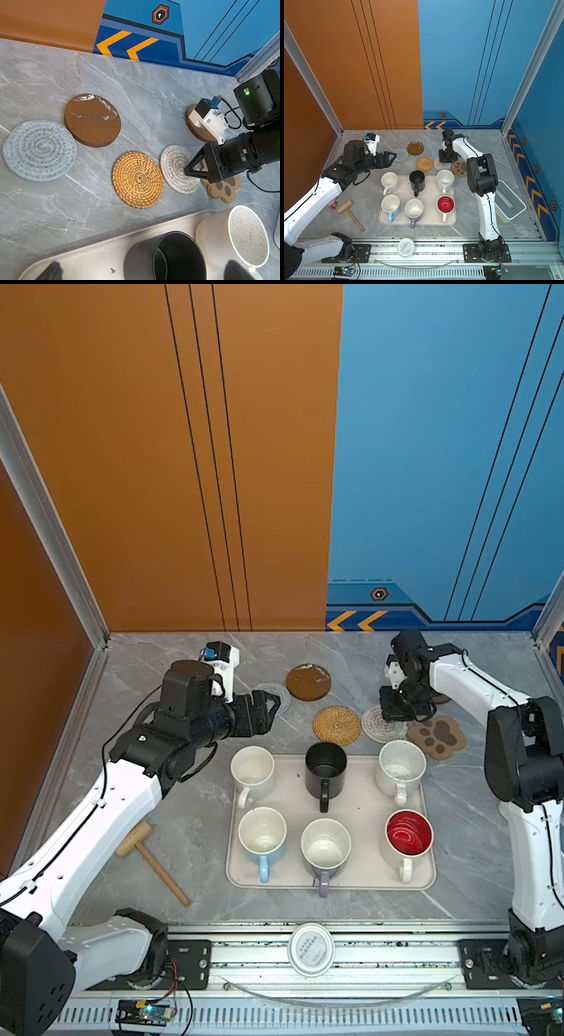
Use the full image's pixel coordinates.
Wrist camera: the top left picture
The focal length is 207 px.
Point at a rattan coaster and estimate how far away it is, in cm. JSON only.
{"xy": [137, 179], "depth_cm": 39.6}
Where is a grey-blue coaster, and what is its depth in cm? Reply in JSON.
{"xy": [39, 149], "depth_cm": 33.6}
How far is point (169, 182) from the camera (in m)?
0.423
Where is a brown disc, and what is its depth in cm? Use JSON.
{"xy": [92, 120], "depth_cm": 40.1}
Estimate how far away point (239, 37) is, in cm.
64.4
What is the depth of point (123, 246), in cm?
33.3
